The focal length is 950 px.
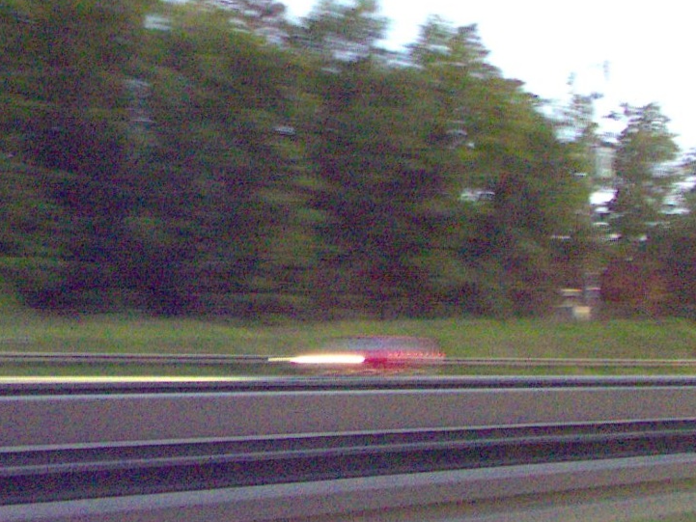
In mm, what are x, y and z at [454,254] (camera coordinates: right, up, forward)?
(5234, 250, 51772)

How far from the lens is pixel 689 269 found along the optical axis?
64.7m

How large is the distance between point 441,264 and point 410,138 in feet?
22.6

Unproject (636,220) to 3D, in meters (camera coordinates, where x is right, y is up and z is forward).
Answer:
(17.16, 2.19, 63.92)

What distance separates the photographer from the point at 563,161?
5902 centimetres

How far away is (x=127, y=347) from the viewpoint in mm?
34498

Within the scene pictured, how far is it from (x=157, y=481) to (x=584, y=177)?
55079 mm

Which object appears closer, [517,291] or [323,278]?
[323,278]

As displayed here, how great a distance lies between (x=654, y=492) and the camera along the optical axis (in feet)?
19.6

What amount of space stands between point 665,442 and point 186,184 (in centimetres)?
4134

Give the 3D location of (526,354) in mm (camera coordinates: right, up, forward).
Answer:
(8400, -4462, 48981)

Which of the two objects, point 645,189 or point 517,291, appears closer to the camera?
point 517,291

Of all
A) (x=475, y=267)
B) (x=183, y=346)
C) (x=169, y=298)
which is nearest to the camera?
(x=183, y=346)

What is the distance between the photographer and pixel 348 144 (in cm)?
5449

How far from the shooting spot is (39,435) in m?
3.57

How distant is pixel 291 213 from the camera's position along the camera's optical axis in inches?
1734

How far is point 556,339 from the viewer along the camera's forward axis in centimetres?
5203

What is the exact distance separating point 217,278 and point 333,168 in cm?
866

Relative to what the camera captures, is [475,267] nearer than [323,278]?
No

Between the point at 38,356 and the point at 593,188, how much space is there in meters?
48.2

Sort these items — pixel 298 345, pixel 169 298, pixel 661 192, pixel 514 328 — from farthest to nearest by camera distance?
pixel 661 192 → pixel 514 328 → pixel 169 298 → pixel 298 345

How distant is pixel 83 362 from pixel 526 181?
102ft

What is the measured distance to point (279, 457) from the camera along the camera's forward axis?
6.31 metres
